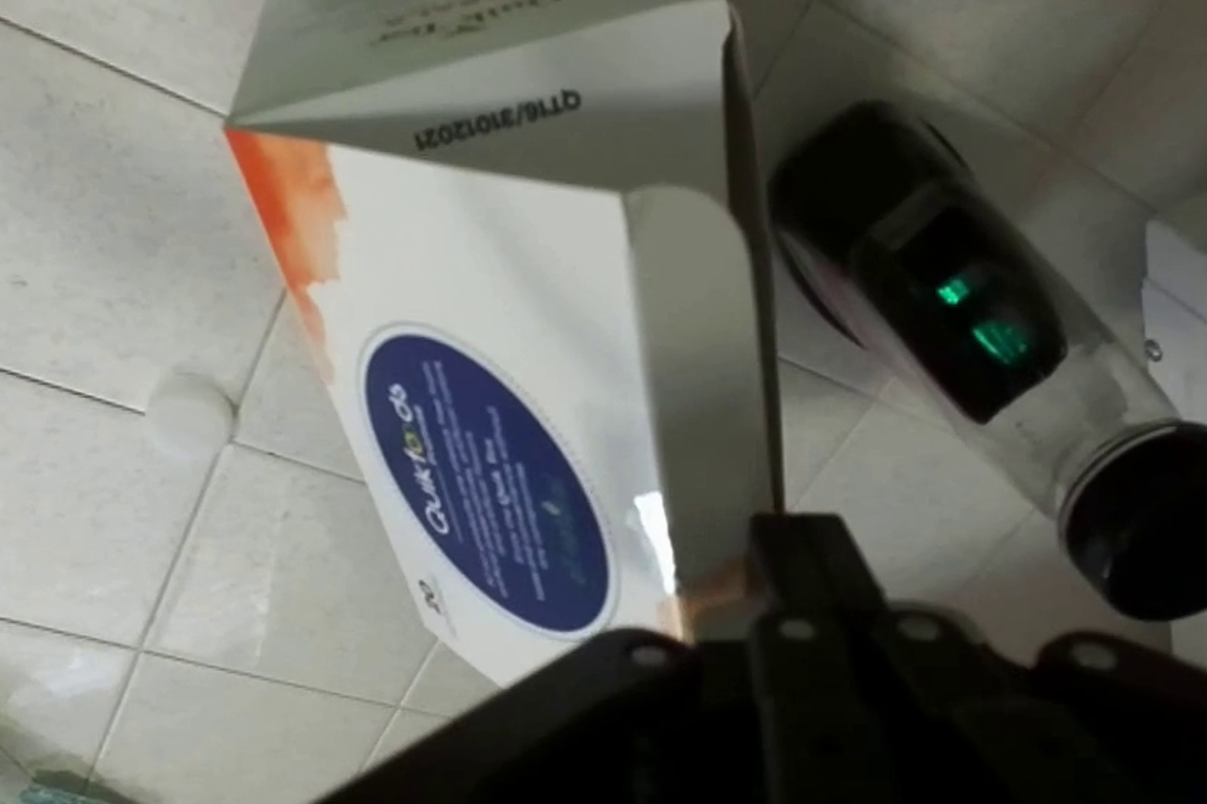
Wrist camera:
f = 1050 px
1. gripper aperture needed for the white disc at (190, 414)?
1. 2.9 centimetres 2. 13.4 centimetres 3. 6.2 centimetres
1
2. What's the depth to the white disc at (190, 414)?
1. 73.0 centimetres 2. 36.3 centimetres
2
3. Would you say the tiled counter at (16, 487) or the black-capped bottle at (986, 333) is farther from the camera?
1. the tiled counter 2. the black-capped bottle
1
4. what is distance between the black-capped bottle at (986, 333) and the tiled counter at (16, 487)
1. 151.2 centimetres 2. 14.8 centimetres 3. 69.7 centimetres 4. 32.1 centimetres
4
